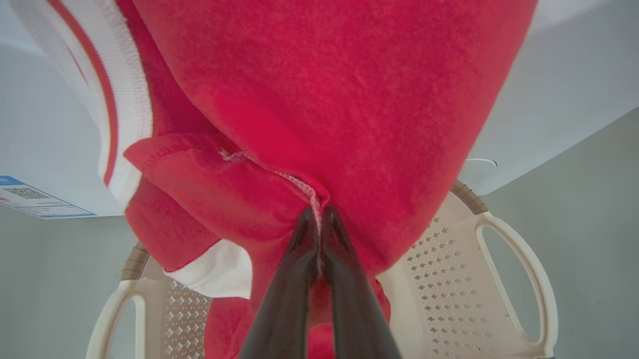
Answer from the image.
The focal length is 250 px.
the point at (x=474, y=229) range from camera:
19 cm
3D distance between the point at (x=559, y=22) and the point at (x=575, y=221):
39 cm
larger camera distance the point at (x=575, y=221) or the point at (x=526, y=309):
the point at (x=575, y=221)
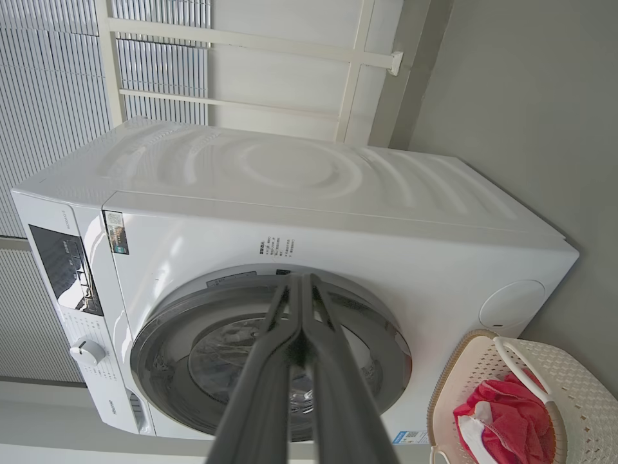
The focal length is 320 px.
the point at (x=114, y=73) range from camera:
101 cm
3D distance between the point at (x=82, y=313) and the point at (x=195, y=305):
23 cm
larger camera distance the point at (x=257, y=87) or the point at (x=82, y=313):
the point at (x=257, y=87)
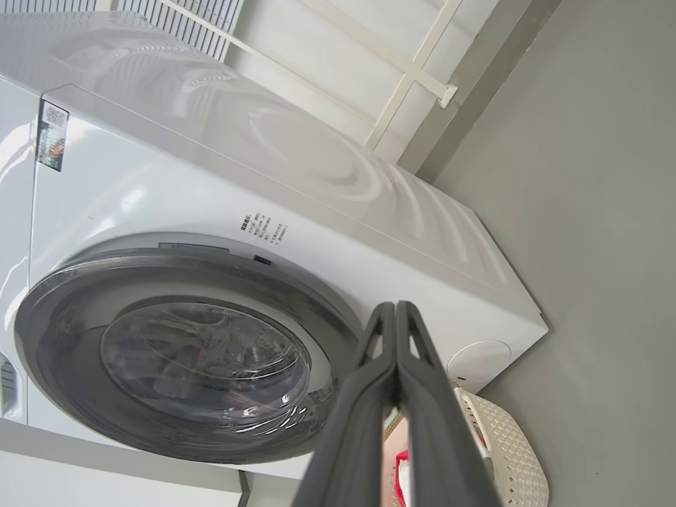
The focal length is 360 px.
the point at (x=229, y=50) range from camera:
111 cm
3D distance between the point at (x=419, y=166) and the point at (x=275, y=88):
52 cm
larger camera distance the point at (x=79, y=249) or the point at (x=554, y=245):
the point at (x=554, y=245)
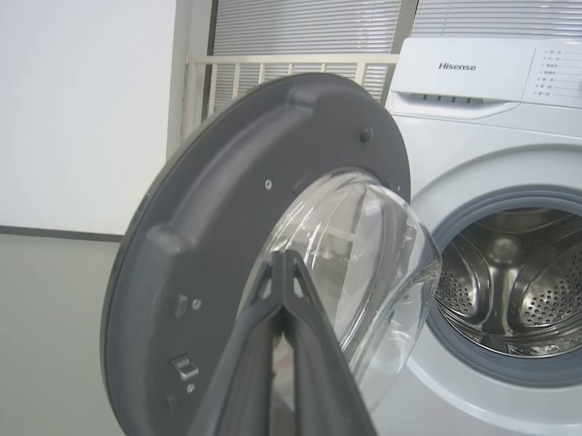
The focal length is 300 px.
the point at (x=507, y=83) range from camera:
42 cm
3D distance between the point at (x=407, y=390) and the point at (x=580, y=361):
27 cm
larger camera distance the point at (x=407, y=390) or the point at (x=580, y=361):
the point at (x=407, y=390)
